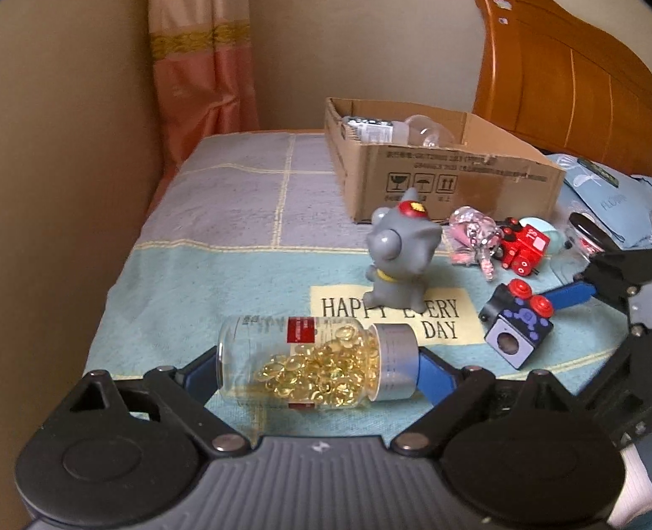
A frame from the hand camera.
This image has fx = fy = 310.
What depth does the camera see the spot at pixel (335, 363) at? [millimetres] Approximately 127 mm.
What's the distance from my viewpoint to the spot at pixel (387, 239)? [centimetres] Approximately 17.4 cm.
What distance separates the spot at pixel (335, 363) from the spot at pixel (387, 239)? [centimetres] Approximately 7.9 cm.
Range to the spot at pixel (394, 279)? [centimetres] Approximately 19.2 cm.
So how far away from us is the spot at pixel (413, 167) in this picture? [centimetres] Approximately 24.8 cm.
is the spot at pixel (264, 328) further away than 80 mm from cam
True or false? True.
